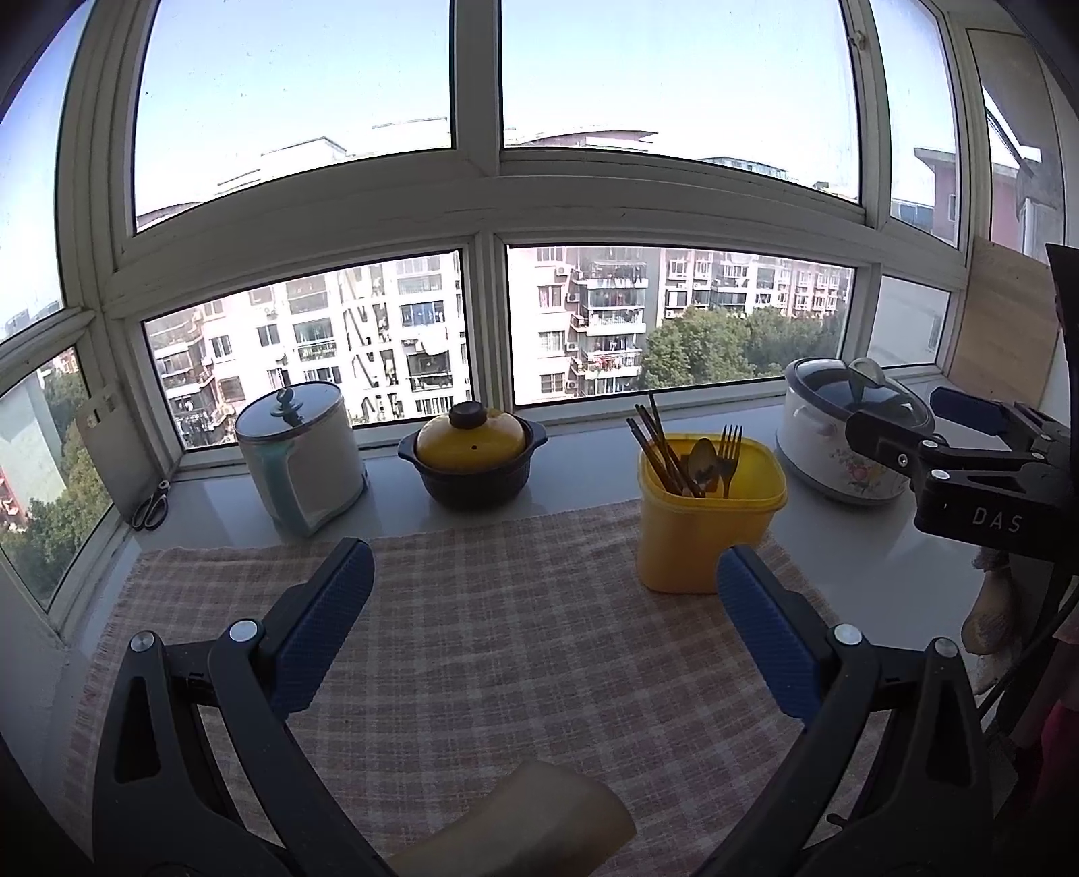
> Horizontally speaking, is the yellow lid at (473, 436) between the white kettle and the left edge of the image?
no
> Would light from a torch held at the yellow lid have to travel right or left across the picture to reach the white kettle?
left
